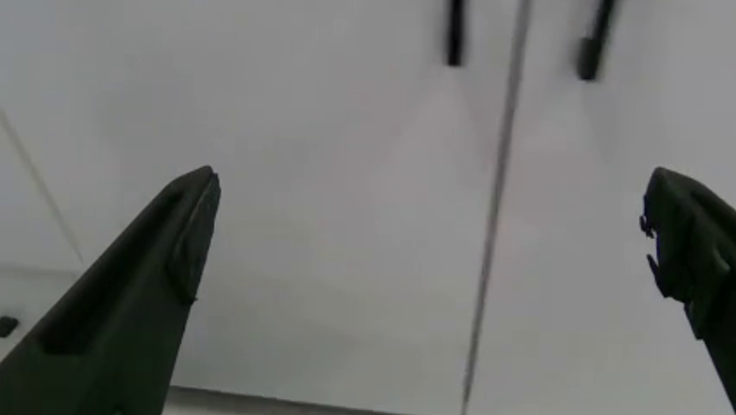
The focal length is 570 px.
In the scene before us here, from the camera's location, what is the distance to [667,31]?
0.313 metres

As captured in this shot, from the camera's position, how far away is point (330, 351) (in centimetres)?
60.5

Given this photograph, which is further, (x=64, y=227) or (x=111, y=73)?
(x=64, y=227)

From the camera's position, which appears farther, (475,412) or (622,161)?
(475,412)

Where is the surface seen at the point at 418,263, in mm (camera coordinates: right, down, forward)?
(45, 49, 488)

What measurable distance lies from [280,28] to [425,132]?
0.390 feet

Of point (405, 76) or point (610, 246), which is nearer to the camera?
point (405, 76)

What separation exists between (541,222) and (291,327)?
282mm

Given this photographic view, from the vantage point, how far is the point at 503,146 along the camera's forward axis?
15.36 inches

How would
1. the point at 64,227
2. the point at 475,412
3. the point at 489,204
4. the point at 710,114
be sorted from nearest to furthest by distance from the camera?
the point at 710,114
the point at 489,204
the point at 64,227
the point at 475,412

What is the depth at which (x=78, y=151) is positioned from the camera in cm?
44.4

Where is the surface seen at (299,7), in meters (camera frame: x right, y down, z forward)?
(-0.041, -0.121, 0.338)

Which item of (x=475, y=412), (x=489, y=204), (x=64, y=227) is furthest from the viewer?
(x=475, y=412)

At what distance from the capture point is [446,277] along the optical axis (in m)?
0.496

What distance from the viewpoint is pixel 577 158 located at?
1.271ft

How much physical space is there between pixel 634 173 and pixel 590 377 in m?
0.281

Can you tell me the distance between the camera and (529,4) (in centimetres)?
31.8

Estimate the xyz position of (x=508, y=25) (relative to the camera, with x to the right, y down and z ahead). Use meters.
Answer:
(0.084, -0.109, 0.327)

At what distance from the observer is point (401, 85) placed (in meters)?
0.367

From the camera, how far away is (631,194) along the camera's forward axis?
1.318 ft

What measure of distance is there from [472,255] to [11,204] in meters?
0.398

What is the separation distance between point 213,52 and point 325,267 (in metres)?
0.217

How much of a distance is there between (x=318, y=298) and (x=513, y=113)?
0.268m
